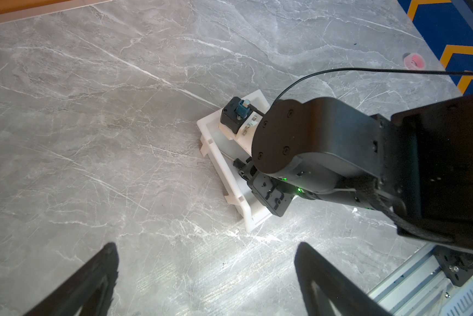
In which direction and by how much should the end effector translate sideways to align with the bin at pixel x=215, y=153?

1.2 cm to the right.

Tell me the along-axis distance from the gripper's tips to the bin at pixel x=215, y=153.
(A) 31.2 cm
(B) 54.8 cm
(C) 96.2 cm
(D) 17.8 cm

(D)

